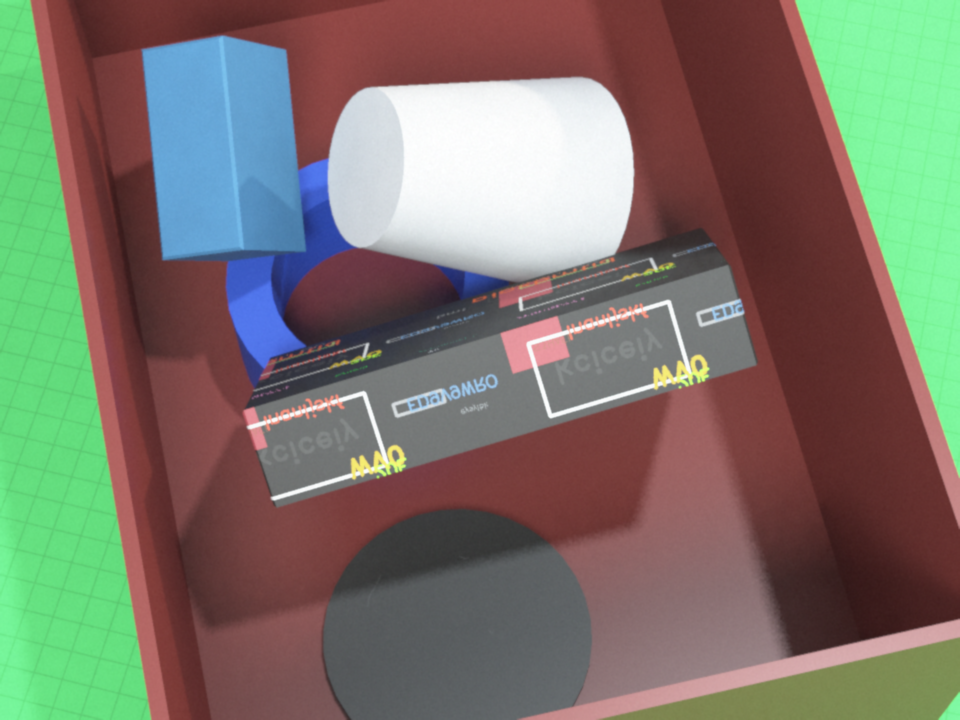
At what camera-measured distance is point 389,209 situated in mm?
744

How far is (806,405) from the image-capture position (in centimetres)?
82.2

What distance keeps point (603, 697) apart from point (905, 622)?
0.411 ft

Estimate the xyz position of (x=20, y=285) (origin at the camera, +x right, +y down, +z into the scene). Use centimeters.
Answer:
(-19.2, -3.1, 88.2)

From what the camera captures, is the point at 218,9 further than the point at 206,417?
Yes

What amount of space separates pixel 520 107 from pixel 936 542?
216 mm

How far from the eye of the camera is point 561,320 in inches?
27.45

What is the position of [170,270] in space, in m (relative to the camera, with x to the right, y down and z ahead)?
(-0.129, -0.037, 0.881)

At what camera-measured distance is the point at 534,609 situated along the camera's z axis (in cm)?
81.6

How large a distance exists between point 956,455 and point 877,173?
0.131 meters

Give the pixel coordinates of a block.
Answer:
[223, 150]

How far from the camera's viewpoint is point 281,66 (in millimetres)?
812

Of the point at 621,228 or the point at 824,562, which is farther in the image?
the point at 824,562

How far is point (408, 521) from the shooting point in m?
0.831

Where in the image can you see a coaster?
(457, 623)

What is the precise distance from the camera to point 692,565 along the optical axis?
0.827 m

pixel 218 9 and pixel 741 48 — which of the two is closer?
pixel 741 48

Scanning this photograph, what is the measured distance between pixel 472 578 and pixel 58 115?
24.2 cm

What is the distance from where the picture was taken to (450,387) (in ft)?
2.303
